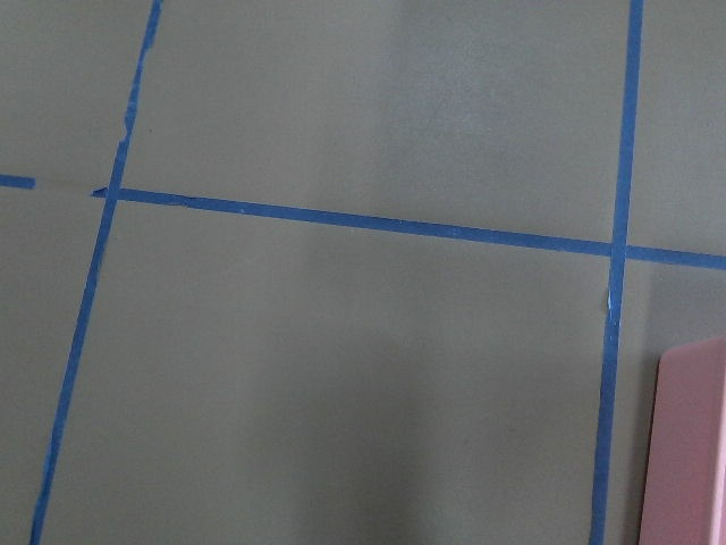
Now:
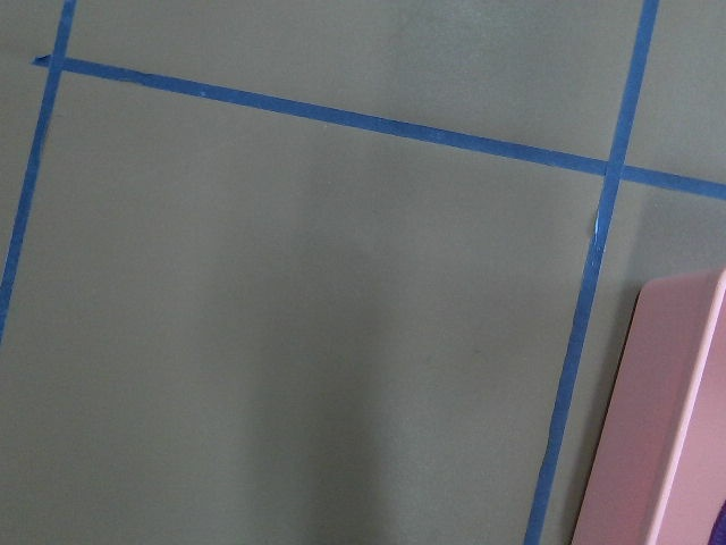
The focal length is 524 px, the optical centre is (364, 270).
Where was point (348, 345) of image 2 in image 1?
[389, 432]
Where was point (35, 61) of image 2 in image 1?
[93, 194]
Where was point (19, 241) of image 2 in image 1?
[78, 354]
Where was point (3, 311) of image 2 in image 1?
[62, 422]
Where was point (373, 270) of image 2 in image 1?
[407, 358]
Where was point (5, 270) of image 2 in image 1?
[64, 382]
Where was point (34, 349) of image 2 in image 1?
[90, 456]
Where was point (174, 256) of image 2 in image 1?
[220, 358]
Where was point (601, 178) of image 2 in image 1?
[608, 259]
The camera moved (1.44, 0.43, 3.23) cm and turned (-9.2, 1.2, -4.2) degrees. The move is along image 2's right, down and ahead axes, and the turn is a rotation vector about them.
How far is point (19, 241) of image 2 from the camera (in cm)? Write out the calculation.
Match in image 1: (78, 354)
Lens distortion: small
Corrected for the turn = (78, 354) rotated by (9.2, -1.2, 4.2) degrees = (64, 248)
Parallax in x = 64 - 19 = 45 px
Pixels from centre = 64 - 364 = -300 px
Depth = (focal length × move right - pixels from centre × move ahead) / parallax = (524 × 1.44 - (-300) × 3.23) / 45 = (754.56 - (-969)) / 45 = 1723.56 / 45 = 38.3 cm
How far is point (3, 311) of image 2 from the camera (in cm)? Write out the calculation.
Match in image 1: (62, 422)
Lens distortion: small
Corrected for the turn = (62, 422) rotated by (9.2, -1.2, 4.2) degrees = (49, 313)
Parallax in x = 49 - 3 = 46 px
Pixels from centre = 49 - 364 = -315 px
Depth = (focal length × move right - pixels from centre × move ahead) / parallax = (524 × 1.44 - (-315) × 3.23) / 46 = (754.56 - (-1017.45)) / 46 = 1772.01 / 46 = 38.5 cm
